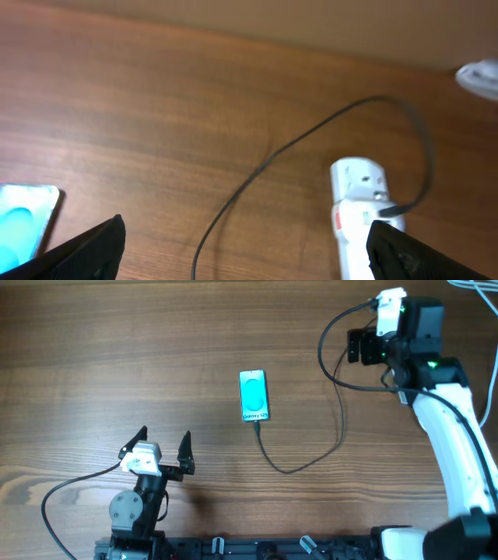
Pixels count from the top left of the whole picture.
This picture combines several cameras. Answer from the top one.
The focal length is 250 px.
Do you know how far the fingertips are from the socket at (359, 214) (centimetres)? Answer in JSON.
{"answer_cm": 21.7}
how much further does the gripper need to advance to be level with the phone at (23, 226)
Give it in centimetres. Answer in JSON.
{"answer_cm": 14.4}
How far does the phone at (23, 226) sit to either side of the jaws (centimetres)? Answer in JSON. Count right as positive.
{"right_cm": -25.5}
